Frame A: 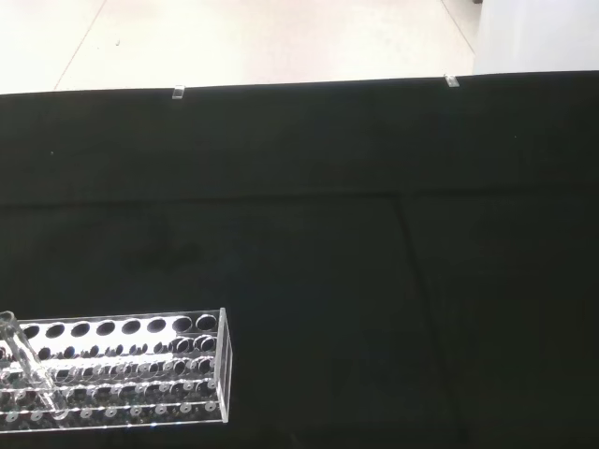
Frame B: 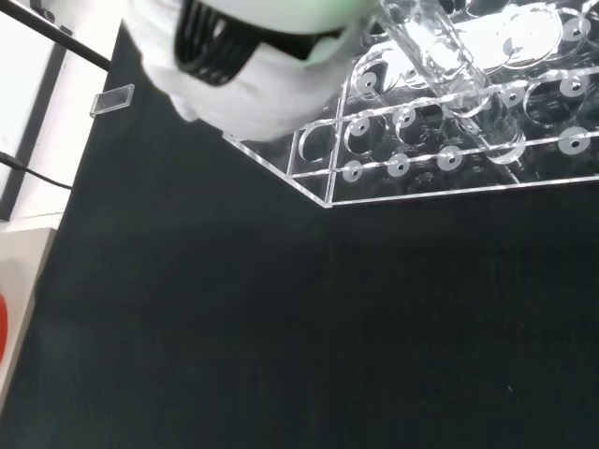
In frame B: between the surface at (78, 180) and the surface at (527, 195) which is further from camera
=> The surface at (78, 180) is further away.
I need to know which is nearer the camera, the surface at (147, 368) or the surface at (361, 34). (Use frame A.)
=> The surface at (147, 368) is closer.
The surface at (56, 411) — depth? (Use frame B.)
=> Around 33.6 centimetres.
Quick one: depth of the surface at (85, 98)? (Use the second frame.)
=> The depth is 200.0 centimetres.
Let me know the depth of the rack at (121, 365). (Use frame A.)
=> I'd estimate 53.4 centimetres.
